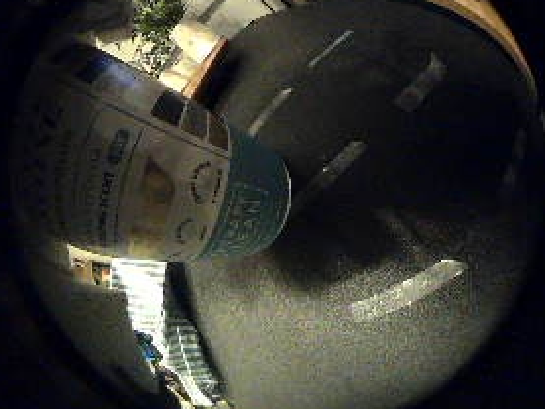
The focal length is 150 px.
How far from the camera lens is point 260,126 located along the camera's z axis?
0.343 feet

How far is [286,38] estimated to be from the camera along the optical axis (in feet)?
0.338

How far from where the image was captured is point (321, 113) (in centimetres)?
7.1

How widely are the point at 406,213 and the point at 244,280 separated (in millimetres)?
97

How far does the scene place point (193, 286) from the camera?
0.145 metres

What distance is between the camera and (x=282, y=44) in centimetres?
10.6

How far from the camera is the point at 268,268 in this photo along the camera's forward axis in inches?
3.33

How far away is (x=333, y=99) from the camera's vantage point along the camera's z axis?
0.066 meters

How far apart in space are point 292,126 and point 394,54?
83 mm

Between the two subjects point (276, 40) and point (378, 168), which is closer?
point (378, 168)

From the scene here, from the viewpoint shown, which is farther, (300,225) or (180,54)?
(180,54)

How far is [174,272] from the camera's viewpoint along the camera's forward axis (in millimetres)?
182

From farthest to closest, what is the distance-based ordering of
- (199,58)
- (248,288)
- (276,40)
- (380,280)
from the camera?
(199,58)
(276,40)
(248,288)
(380,280)

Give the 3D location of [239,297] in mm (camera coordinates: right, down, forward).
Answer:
(-24, 67, 98)

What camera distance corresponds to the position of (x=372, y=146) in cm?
5.4

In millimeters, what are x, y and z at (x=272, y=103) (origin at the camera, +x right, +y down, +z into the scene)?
(-1, -80, 100)

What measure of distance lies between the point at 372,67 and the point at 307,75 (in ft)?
0.158

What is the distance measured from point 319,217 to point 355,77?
3.24 inches

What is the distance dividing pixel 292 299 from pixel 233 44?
538mm

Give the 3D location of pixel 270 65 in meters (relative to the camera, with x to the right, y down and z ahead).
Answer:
(-0.004, -0.142, 0.111)

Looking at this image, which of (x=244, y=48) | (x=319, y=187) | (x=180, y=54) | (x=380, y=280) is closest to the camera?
(x=380, y=280)

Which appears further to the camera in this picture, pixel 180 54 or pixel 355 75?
pixel 180 54

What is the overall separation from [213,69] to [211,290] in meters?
0.273
